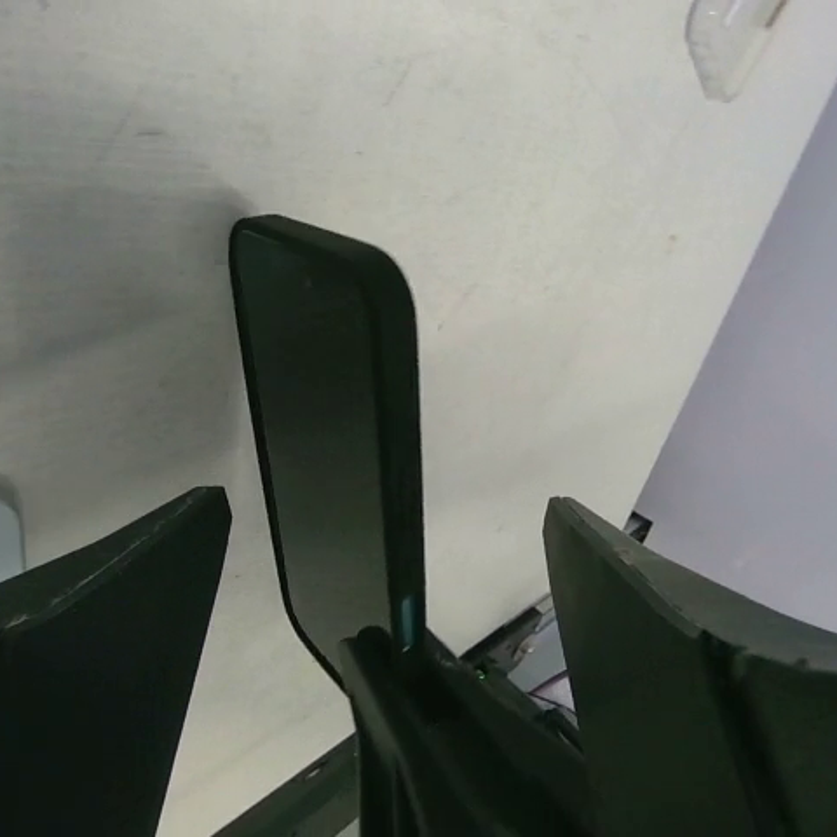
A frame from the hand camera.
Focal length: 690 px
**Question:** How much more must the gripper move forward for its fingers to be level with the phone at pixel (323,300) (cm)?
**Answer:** The phone at pixel (323,300): 3.6 centimetres.

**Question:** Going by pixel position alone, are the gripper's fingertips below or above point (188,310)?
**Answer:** In the photo, the gripper's fingertips are below point (188,310).

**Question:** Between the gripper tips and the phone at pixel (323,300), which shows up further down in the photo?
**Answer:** In the photo, the gripper tips appear further down.

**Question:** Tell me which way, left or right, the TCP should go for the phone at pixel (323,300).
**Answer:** From what I can see, left.

